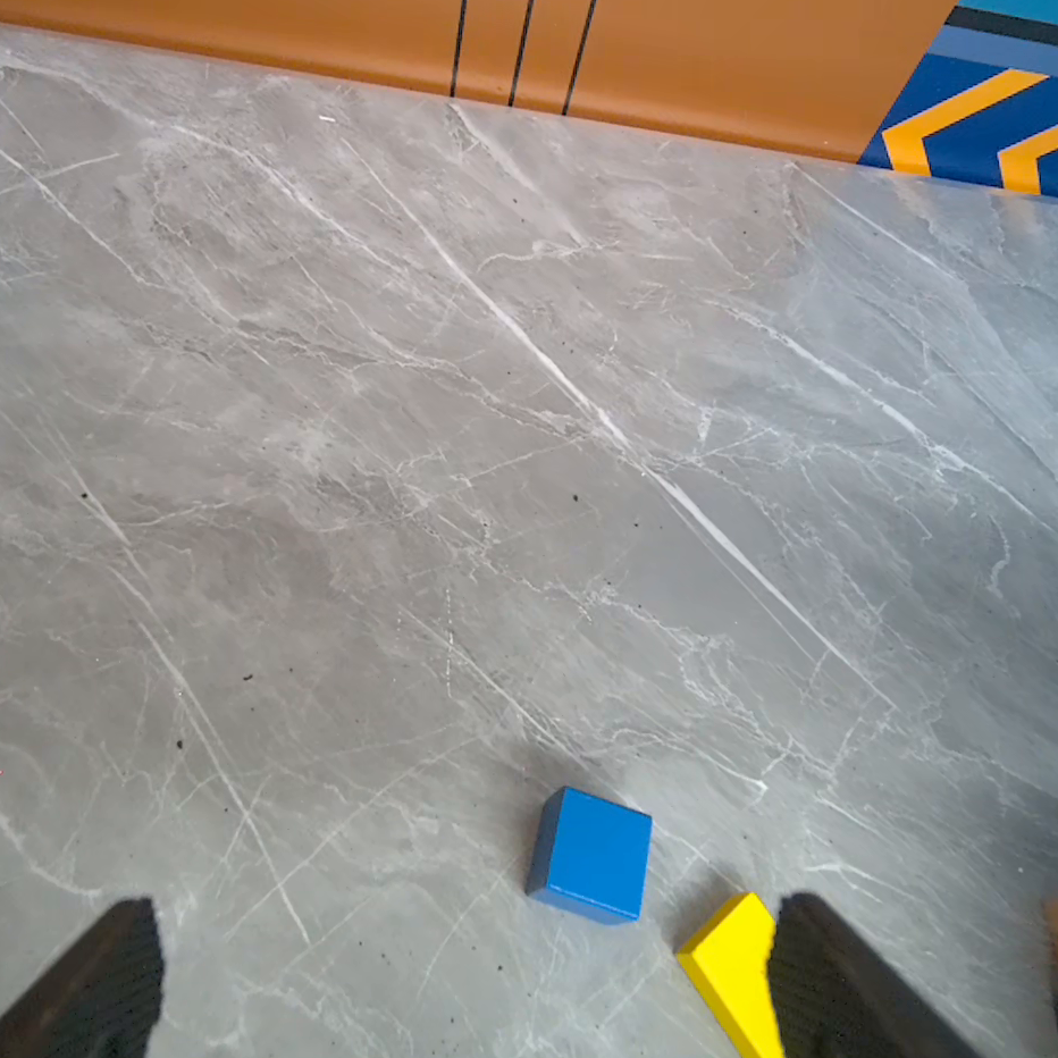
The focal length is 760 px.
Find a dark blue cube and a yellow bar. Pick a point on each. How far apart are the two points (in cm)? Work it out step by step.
Dark blue cube: pixel (590, 847), depth ≈ 23.7 cm
Yellow bar: pixel (1022, 157), depth ≈ 50.9 cm
Gap across the image ≈ 45.9 cm
Depth gap = 50.9 − 23.7 = 27.2 cm
Distance = √(gap across the image² + depth gap²) = √(45.9² + 27.2²) = 53.4 cm
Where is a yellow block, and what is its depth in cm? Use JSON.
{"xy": [727, 956], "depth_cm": 24.2}
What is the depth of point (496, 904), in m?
0.253
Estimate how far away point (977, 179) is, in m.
0.525
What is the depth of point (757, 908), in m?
0.250
